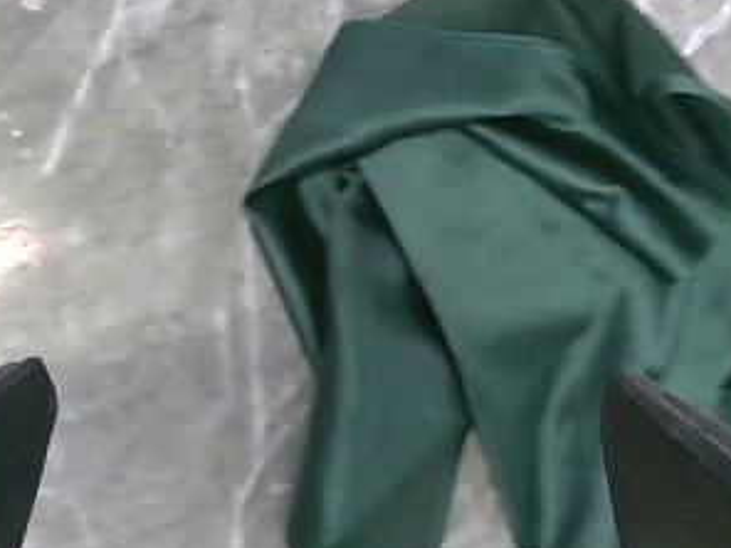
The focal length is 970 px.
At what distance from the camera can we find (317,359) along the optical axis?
395 mm

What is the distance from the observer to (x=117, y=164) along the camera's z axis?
0.382 m

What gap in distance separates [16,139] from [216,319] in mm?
104

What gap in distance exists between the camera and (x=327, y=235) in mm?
385

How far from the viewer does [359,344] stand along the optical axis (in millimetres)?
370

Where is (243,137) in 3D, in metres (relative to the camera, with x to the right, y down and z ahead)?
(-0.050, -0.056, 0.398)

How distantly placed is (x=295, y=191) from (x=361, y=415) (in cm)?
9.3

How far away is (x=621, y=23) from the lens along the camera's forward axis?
0.419 m

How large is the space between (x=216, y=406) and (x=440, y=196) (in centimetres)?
12.4

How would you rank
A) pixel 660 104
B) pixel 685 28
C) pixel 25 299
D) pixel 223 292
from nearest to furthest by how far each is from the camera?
pixel 25 299 → pixel 223 292 → pixel 660 104 → pixel 685 28

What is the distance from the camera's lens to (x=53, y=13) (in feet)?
1.234

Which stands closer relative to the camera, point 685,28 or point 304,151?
point 304,151

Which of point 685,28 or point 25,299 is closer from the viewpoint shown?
point 25,299

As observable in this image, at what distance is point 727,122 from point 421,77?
0.512ft

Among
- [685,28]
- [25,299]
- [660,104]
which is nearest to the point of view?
[25,299]

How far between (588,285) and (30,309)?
231 millimetres

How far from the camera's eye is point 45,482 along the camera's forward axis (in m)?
0.369

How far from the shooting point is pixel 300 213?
389 millimetres

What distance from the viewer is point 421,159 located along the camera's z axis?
1.278 ft

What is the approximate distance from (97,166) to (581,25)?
215mm

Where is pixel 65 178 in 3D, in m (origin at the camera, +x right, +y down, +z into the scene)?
(-0.117, -0.037, 0.375)

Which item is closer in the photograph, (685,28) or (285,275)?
(285,275)

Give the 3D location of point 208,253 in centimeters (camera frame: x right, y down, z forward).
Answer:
(-6.4, -0.9, 39.2)
